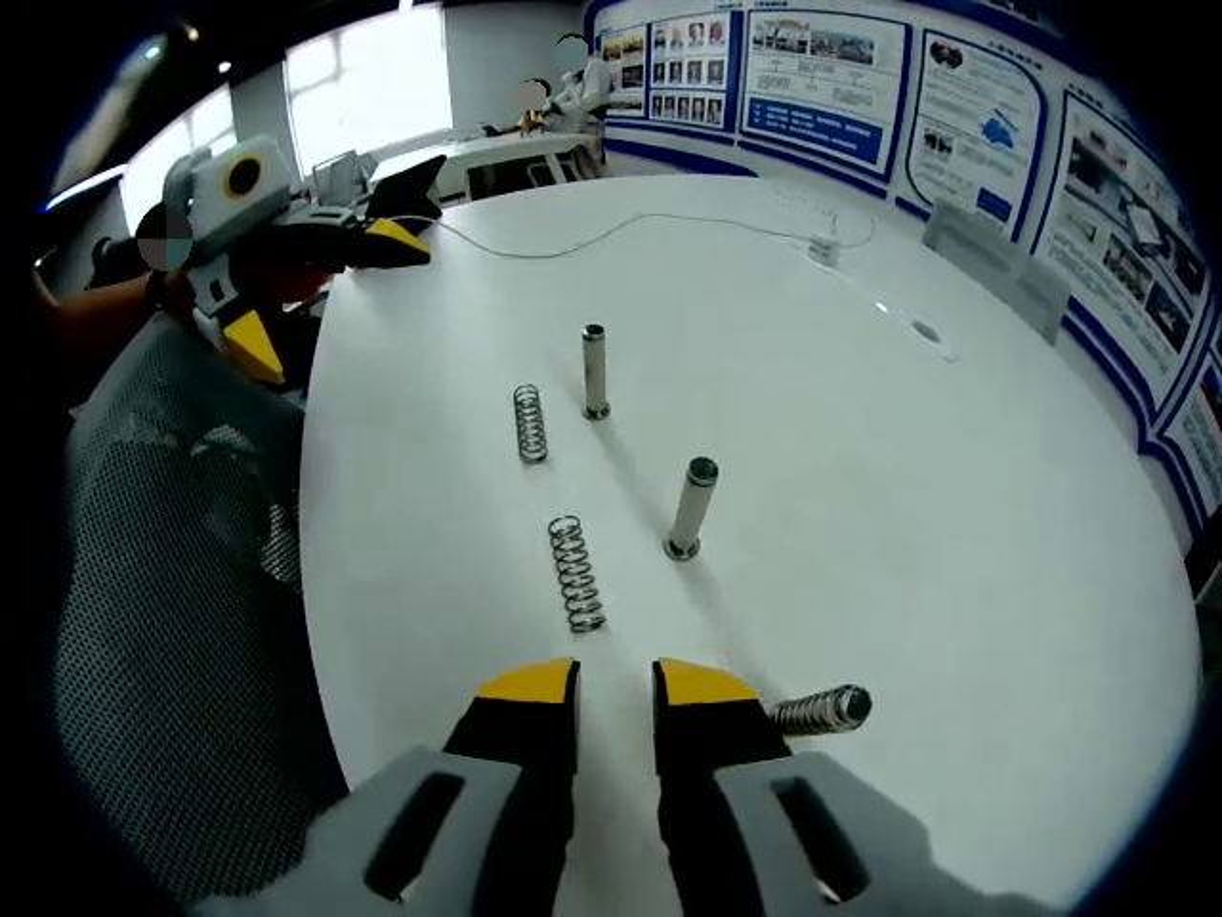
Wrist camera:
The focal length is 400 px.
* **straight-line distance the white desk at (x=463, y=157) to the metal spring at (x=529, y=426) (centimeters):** 205.2
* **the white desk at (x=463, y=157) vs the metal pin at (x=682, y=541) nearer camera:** metal pin
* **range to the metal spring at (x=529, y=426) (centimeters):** 23.0
